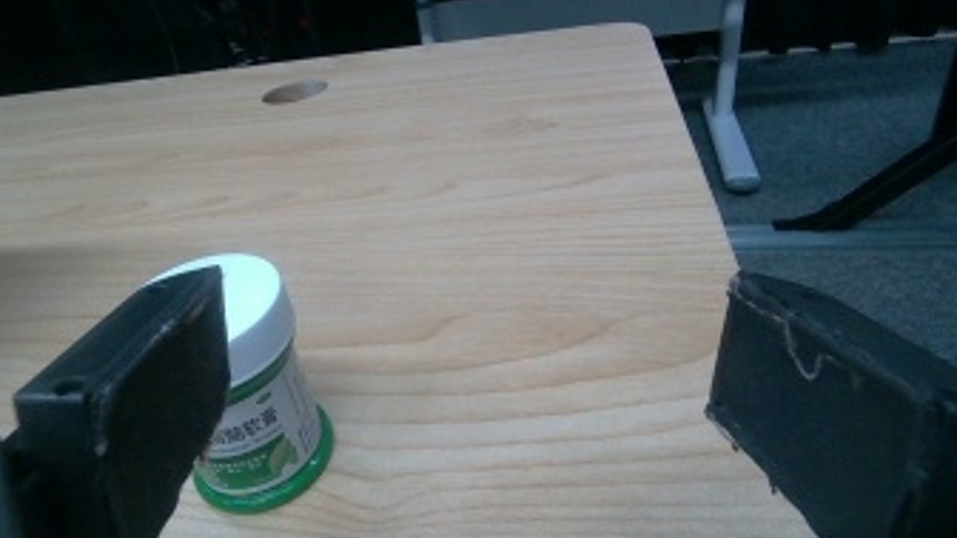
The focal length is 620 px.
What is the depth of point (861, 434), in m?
0.07
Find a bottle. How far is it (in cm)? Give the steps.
Pixel: (266, 428)
Edge pixels: (230, 256), (272, 508)
Size in the image = sqrt((272 - 230)^2 + (508 - 256)^2) = 255 px
Actual size: about 6.5 cm
Distance = focal length * actual size / size in the image = 620 * 6.5 / 255 = 15.8 cm
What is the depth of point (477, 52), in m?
0.46
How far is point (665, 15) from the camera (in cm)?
170.8
